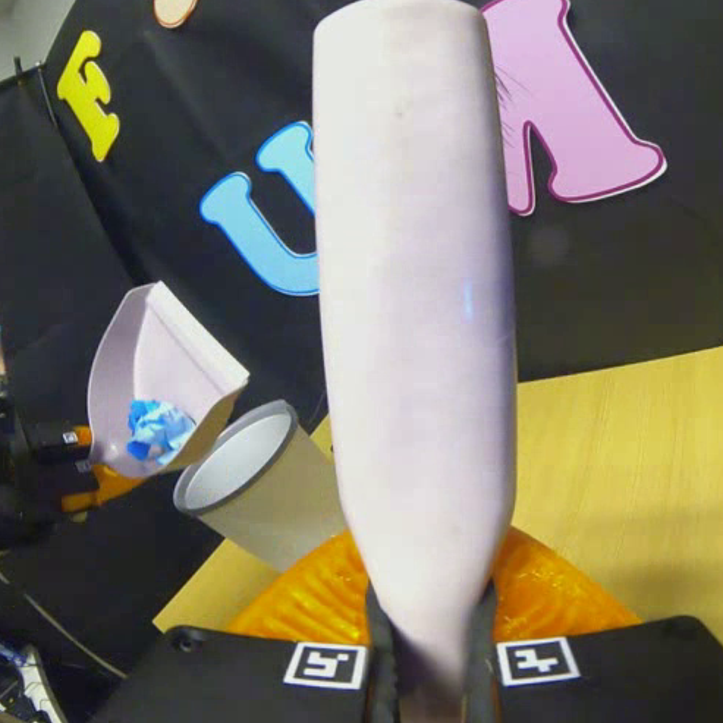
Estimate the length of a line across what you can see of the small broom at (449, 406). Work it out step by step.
Actual size ≈ 3.6 cm
Edges: (330, 412), (515, 403)
Size in pixels = √((515 - 330)² + (412 - 403)²) = 185 px
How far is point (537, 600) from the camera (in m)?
0.083
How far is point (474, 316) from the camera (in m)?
0.083
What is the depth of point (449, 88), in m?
0.078
